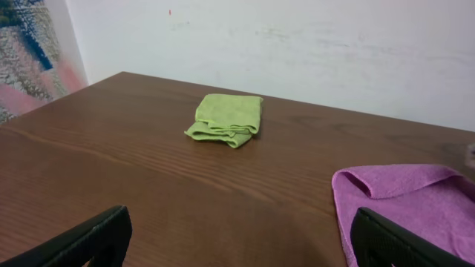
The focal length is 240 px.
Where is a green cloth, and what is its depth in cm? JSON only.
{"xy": [228, 113], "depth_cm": 44.9}
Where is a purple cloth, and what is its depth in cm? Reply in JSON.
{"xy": [421, 195], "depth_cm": 35.0}
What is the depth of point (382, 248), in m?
0.076
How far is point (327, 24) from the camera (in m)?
0.535
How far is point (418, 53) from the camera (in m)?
0.510
